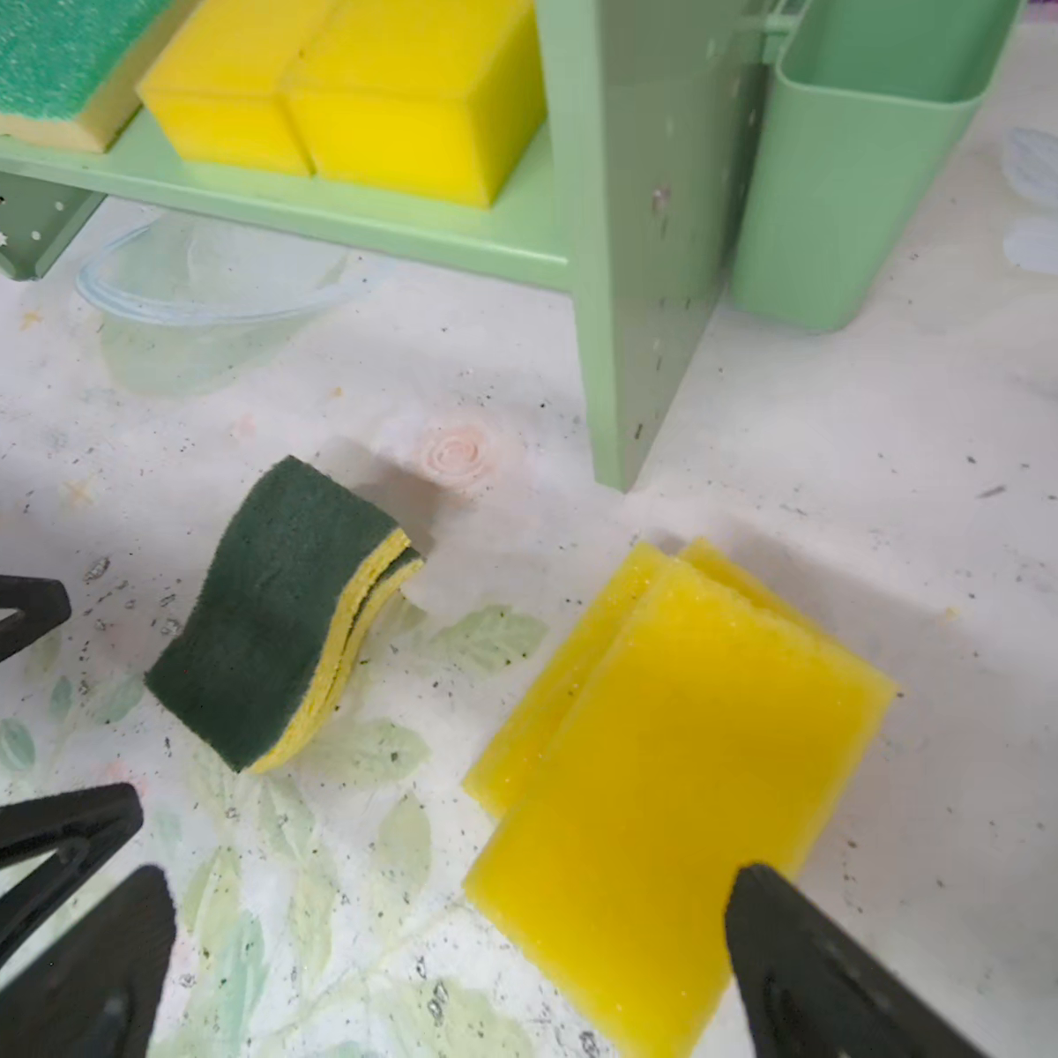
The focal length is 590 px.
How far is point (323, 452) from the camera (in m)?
0.329
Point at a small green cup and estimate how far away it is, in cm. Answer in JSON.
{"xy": [810, 226], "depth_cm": 22.7}
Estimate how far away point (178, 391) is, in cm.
38.2
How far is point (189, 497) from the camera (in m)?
0.345
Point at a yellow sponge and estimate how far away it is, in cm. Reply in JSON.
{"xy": [416, 78], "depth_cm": 16.1}
